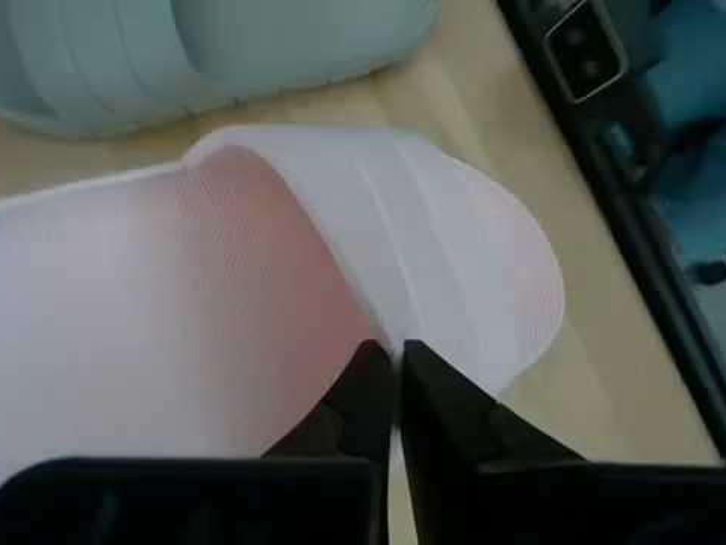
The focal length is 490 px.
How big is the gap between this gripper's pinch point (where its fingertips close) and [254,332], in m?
0.039

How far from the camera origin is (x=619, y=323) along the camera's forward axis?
29.3cm

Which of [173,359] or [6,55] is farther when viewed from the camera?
[6,55]

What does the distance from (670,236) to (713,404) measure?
103mm

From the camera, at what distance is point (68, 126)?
0.780 feet

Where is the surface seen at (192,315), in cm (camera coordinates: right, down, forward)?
(-4.6, 1.2, 13.0)

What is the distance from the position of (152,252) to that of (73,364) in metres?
0.038

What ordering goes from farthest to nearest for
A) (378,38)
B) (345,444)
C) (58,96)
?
(378,38), (58,96), (345,444)

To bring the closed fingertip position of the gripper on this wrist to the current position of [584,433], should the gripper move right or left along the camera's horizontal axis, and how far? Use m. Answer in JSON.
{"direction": "right", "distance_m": 0.121}

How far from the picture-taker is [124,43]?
210 millimetres

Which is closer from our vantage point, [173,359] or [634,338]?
[173,359]

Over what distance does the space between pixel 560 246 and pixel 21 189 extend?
30.2 centimetres

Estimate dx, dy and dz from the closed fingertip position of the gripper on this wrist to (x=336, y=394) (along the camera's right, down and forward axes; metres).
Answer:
(-0.011, -0.001, -0.033)

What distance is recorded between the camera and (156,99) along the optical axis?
0.749ft

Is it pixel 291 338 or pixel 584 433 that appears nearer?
pixel 291 338

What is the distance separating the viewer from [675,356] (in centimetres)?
29.7

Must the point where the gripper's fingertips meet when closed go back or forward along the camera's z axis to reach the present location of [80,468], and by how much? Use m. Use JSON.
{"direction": "back", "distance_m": 0.075}

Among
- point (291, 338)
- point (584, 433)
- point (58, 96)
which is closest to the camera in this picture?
point (291, 338)

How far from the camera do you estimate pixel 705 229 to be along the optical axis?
2.193ft

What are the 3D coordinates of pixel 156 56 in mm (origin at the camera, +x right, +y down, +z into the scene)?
(-91, -95, 212)

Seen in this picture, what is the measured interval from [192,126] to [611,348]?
27.2 cm

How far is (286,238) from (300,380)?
0.036m

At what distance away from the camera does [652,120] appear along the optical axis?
0.851ft

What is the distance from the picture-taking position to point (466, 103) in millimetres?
291

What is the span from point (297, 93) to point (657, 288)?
0.782 feet

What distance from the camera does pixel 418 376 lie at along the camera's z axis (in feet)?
0.280

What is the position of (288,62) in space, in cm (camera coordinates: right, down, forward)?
(-3.9, -10.9, 25.4)
